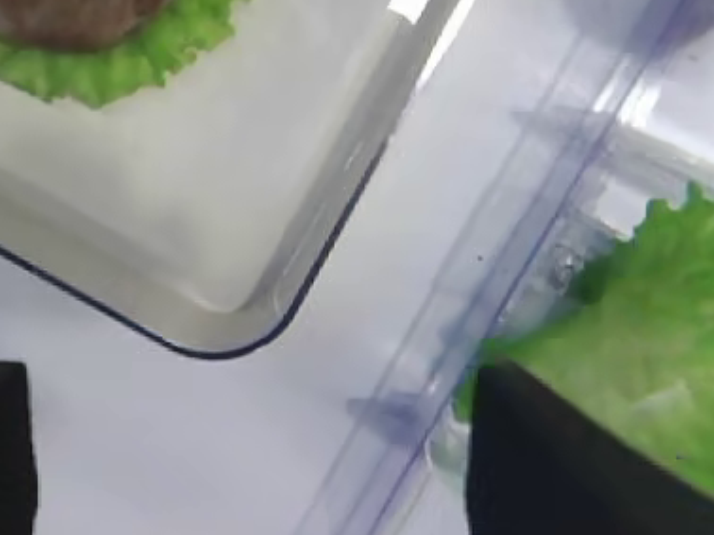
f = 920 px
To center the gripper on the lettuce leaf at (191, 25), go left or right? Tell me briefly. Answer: I'm going with left.
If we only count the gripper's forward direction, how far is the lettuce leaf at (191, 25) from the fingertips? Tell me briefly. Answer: 0.175 m forward.
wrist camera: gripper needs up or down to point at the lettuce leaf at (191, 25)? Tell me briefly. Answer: Up, as the camera sees it.
